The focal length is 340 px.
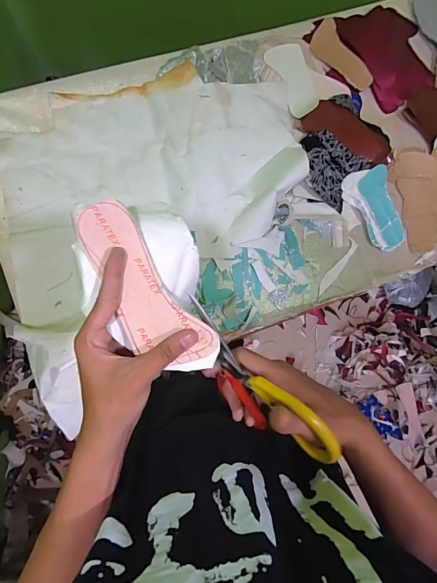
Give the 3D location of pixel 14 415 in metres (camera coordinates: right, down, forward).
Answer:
(-0.740, 0.450, 1.218)

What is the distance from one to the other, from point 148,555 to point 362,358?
1.450 m

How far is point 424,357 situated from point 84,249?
1.671m

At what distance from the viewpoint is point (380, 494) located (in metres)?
0.330

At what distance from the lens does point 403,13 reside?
769mm

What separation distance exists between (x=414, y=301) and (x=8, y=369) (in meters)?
1.601

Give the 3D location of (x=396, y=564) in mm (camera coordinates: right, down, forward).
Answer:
(115, 176, 217)

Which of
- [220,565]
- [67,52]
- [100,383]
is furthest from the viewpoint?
[67,52]

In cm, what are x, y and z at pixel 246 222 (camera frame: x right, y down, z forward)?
(5.7, -13.9, 67.6)

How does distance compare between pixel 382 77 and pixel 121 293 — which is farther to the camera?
pixel 382 77

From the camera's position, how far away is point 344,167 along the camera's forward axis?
2.343 ft

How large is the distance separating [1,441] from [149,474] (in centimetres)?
119.8

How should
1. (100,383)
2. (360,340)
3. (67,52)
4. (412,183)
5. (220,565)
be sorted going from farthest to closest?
(360,340)
(67,52)
(412,183)
(100,383)
(220,565)

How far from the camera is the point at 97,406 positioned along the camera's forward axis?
280 millimetres

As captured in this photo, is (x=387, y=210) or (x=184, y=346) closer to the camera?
(x=184, y=346)

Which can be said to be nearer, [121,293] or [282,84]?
[121,293]

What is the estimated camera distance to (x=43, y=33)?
3.816ft

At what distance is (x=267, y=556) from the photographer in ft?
0.708

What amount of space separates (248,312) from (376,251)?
1.029 ft

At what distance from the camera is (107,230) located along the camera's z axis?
0.296m

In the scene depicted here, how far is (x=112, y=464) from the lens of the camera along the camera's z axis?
0.298 metres

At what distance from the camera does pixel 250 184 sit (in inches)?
27.53

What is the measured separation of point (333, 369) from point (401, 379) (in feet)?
1.096
